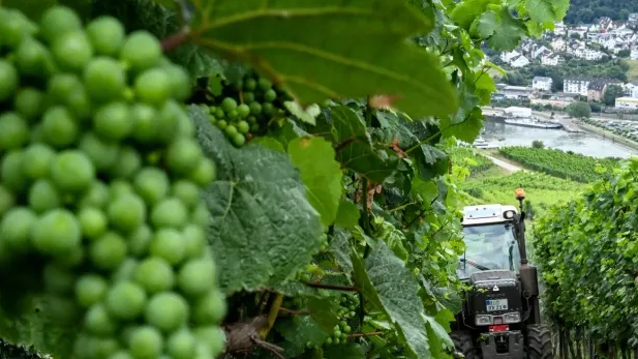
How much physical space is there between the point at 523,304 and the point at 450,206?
5.90 m

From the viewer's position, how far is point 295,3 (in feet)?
2.20

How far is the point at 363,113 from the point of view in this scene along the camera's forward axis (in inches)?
125

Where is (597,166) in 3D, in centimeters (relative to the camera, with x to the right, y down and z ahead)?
(443, -21, 1266)

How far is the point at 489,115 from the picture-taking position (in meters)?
44.7

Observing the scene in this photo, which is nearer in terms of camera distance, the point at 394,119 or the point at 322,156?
the point at 322,156

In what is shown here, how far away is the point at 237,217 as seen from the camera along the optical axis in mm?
1066

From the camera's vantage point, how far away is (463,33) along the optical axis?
4.52m

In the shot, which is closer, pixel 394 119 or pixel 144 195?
pixel 144 195

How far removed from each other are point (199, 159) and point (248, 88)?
0.95 m

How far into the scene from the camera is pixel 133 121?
53 cm

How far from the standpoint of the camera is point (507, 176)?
39217mm

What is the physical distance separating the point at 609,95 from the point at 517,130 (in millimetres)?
5818

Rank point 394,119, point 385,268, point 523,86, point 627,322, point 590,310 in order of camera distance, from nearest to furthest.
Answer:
point 385,268, point 394,119, point 627,322, point 590,310, point 523,86

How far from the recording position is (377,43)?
2.20 ft

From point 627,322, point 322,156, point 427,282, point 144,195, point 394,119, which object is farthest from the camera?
point 627,322

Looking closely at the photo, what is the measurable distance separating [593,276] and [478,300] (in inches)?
76.0

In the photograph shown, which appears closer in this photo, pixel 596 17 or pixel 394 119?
pixel 394 119

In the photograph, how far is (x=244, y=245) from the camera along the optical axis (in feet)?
3.51

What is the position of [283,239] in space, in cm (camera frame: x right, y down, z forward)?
(-5, 8, 109)

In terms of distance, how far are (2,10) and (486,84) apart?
177 inches

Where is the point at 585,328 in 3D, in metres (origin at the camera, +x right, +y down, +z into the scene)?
(5.00, 2.79, 14.99)

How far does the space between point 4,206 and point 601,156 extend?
39794 mm
